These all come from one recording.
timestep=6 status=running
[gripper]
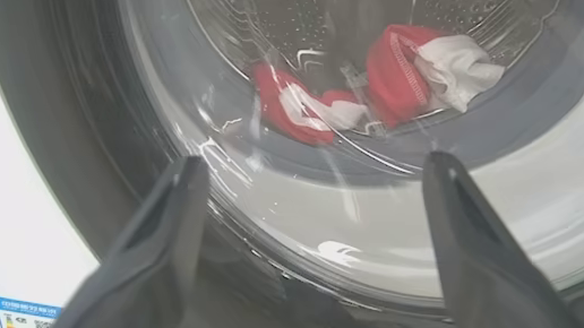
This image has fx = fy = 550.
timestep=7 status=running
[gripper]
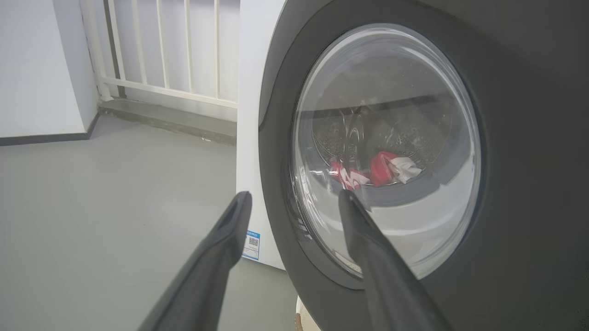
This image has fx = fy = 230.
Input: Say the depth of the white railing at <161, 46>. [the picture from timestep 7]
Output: 1314 mm
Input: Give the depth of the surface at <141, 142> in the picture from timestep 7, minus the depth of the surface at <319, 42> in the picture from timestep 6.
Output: 950 mm
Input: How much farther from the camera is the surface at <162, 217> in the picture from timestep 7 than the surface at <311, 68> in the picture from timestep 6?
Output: 397 mm
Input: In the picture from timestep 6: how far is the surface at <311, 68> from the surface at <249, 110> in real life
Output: 66 mm
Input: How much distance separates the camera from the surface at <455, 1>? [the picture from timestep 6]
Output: 419 mm
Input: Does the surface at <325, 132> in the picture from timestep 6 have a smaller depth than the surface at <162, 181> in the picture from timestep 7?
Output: Yes
